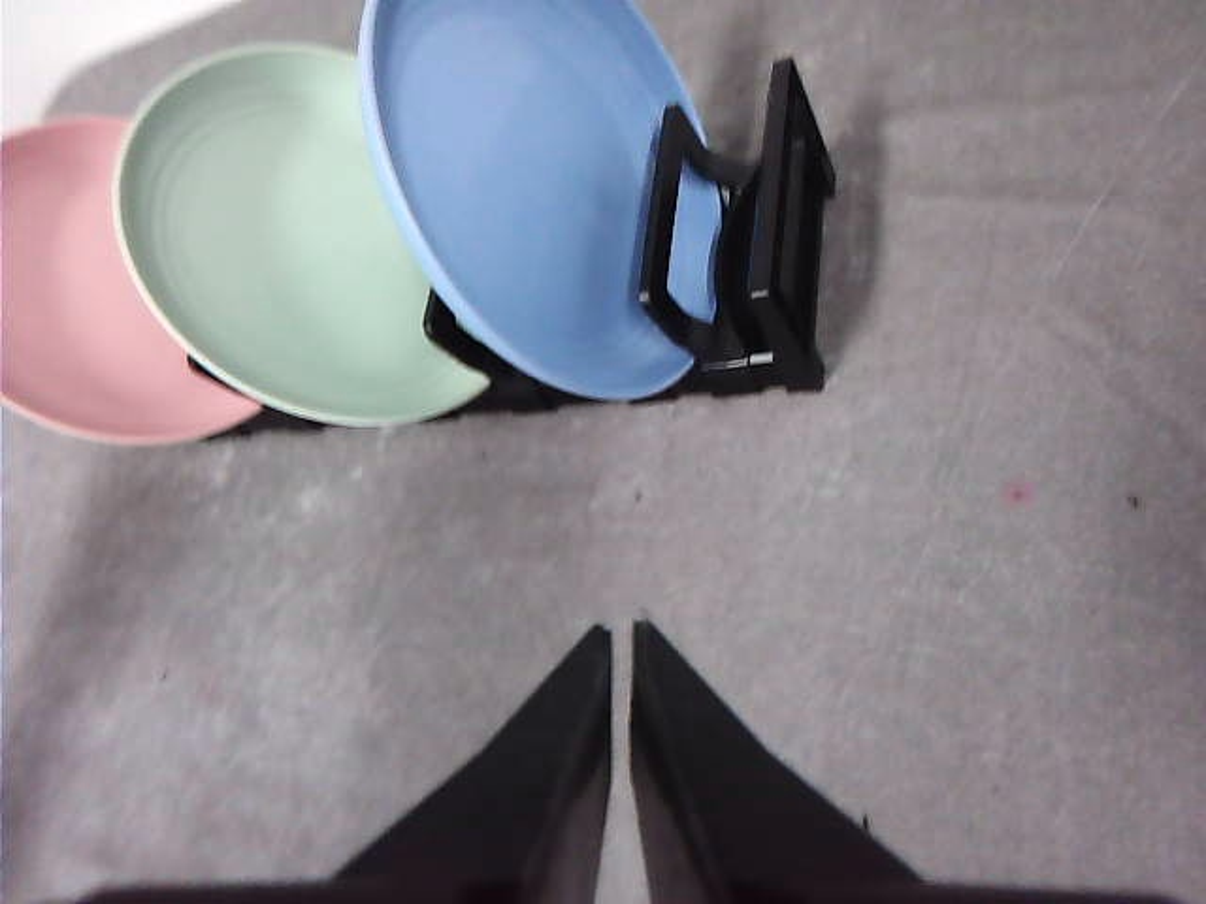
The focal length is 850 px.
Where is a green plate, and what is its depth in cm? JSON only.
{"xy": [260, 240], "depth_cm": 41.1}
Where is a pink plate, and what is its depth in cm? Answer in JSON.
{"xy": [95, 368], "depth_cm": 48.1}
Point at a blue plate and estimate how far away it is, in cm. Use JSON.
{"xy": [513, 113], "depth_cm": 34.4}
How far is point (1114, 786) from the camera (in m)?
0.272
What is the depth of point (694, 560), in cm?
36.7
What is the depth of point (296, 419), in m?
0.503
